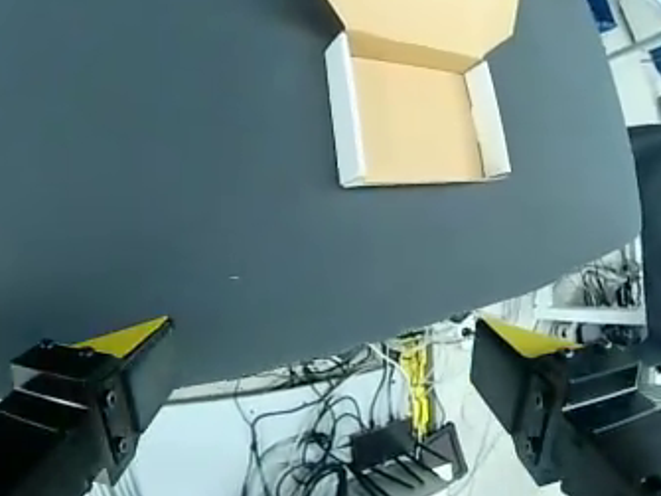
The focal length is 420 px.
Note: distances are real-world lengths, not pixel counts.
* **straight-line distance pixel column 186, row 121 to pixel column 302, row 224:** 13.7 cm.
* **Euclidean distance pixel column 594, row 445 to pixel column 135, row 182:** 33.5 cm.
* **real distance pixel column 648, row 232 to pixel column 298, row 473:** 123.8 cm.
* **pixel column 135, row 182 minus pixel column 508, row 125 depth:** -19.3 cm.
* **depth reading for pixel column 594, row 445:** 5.4 cm.
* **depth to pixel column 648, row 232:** 101.7 cm.
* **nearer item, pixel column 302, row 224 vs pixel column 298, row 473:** Pixel column 302, row 224.
